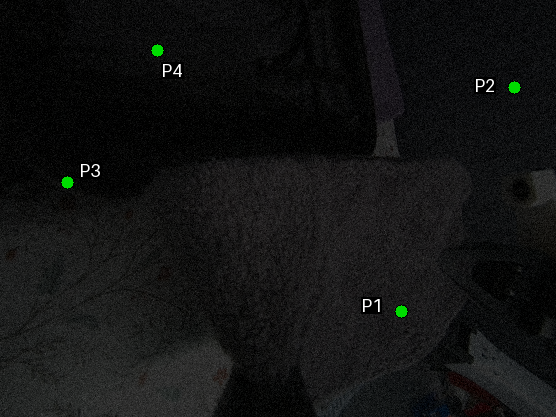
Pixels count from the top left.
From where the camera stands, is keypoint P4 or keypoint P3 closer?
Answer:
keypoint P3
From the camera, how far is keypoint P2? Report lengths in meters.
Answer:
around 0.52 m
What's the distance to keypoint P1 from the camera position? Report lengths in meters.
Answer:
around 0.22 m
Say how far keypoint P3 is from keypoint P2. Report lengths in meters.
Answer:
around 0.76 m
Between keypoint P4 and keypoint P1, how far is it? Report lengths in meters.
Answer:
around 0.33 m
